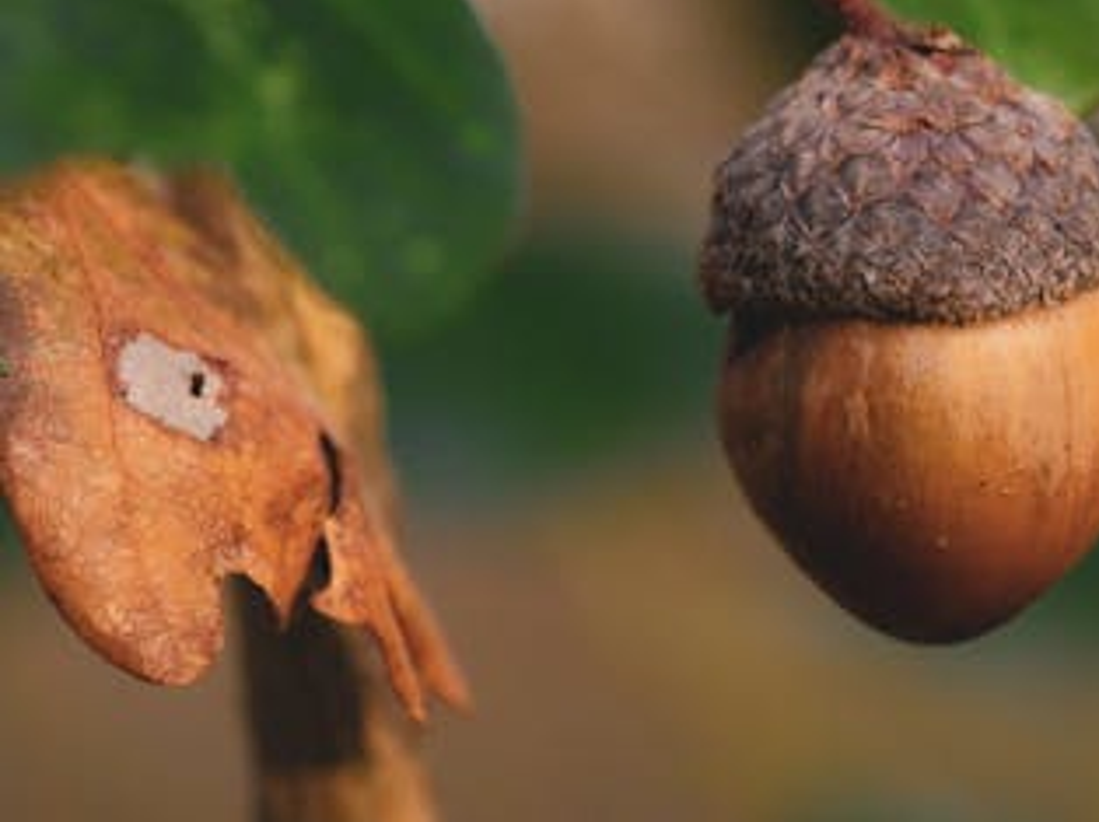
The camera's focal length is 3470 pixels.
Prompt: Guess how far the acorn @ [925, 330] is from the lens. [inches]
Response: Roughly 5.9 inches from the viewpoint.

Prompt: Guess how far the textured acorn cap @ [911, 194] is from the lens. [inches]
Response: Roughly 6.0 inches from the viewpoint.

